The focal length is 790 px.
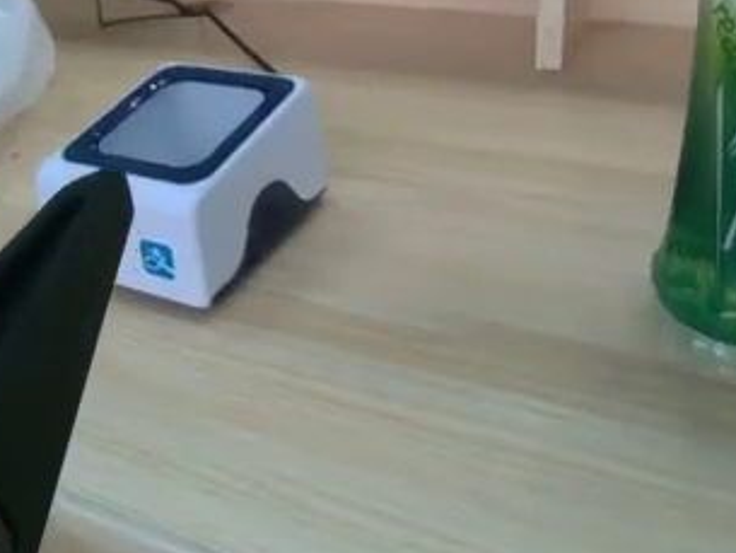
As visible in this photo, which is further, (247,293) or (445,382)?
(247,293)

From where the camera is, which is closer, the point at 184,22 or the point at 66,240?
the point at 66,240

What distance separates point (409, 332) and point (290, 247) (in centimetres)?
8.8

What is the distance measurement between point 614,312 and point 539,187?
0.333ft

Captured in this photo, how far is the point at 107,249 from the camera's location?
111 mm

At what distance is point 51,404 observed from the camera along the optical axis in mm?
94

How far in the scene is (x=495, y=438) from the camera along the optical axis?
290 millimetres

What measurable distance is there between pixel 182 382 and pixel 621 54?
1.213ft

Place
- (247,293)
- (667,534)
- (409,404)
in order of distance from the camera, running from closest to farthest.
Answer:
(667,534)
(409,404)
(247,293)

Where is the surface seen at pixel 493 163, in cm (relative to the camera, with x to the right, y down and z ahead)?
(7.0, -6.4, 43.5)

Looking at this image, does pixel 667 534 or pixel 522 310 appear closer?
pixel 667 534

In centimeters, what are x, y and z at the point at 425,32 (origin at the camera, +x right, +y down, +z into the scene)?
(4.5, -19.0, 59.8)

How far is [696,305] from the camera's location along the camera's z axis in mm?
288

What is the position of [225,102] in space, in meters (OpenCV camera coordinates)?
(-0.069, -0.086, 0.382)

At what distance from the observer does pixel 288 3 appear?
684 mm

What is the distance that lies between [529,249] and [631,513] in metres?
0.141

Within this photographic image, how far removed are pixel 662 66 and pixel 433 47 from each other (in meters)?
0.164

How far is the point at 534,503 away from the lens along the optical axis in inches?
10.53

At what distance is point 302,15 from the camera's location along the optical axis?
0.659 m

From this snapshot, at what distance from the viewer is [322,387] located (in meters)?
0.318

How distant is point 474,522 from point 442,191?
0.647 ft

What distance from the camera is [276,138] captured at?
37.2cm

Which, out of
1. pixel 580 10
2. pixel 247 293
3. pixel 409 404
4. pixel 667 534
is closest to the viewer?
pixel 667 534
